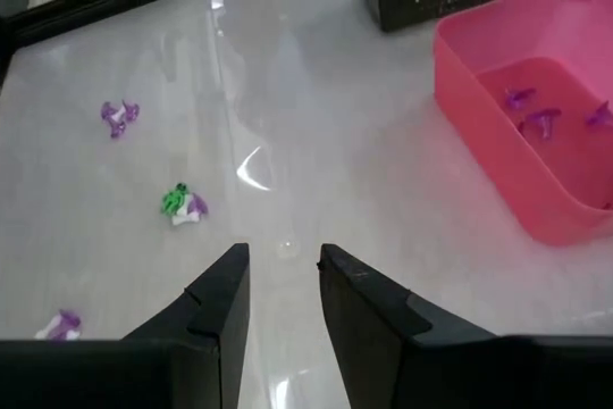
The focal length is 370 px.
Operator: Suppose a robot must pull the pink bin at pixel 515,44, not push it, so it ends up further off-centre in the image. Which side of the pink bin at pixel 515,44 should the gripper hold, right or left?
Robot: right
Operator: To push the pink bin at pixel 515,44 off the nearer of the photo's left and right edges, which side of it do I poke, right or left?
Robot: left
